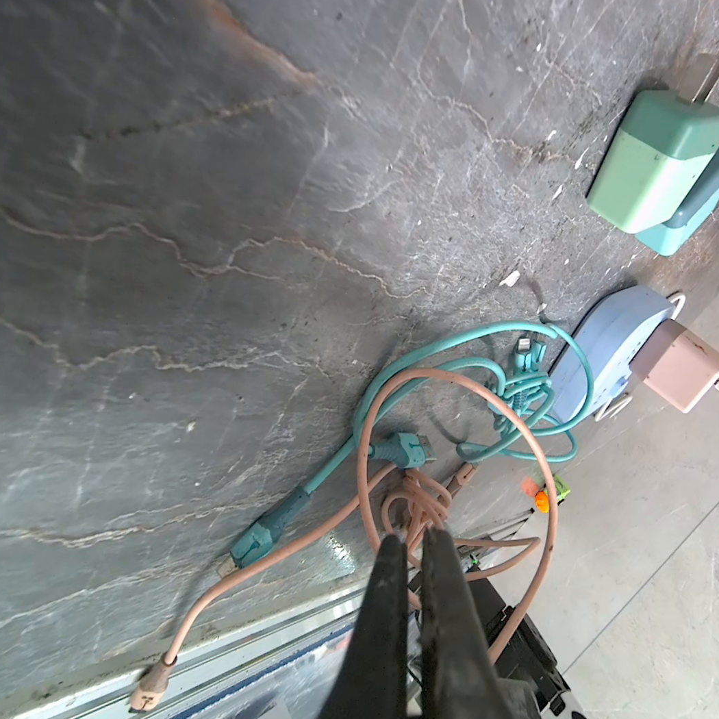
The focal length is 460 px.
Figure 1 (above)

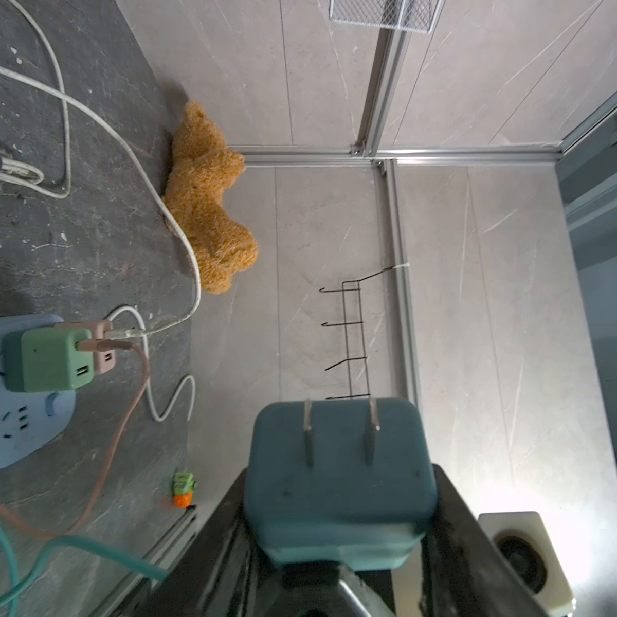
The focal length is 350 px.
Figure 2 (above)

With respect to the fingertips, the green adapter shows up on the left side of the frame.
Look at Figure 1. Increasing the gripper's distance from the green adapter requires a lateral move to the left.
